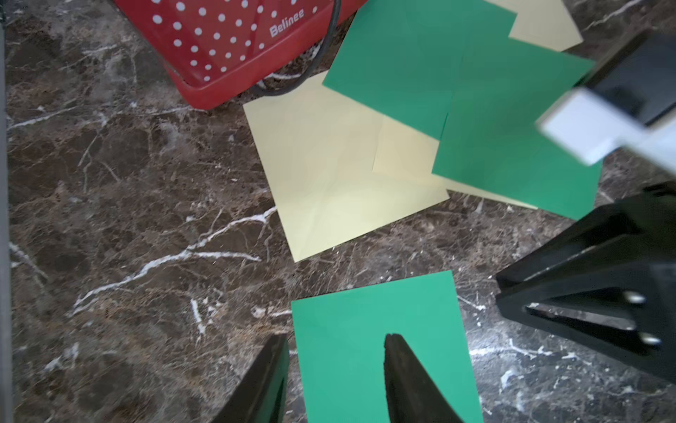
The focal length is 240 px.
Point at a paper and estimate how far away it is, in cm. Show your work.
Position in the image: (315, 131)
Opposite edges: (310, 78), (372, 230)
Size in the image = √((372 - 310)² + (230 - 78)²) = 164 px
Physical size ≈ 19.6 cm
Distance = focal length × physical size / size in the image = 240 × 19.6 / 164 = 28.7 cm
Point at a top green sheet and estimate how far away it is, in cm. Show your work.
Position in the image: (395, 66)
Opposite edges: (351, 24), (458, 69)
Size in the image = √((458 - 351)² + (69 - 24)²) = 116 px
Physical size ≈ 14.7 cm
Distance = focal length × physical size / size in the image = 240 × 14.7 / 116 = 30.4 cm
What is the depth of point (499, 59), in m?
0.298
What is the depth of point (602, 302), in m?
0.128
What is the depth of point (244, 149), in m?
0.293
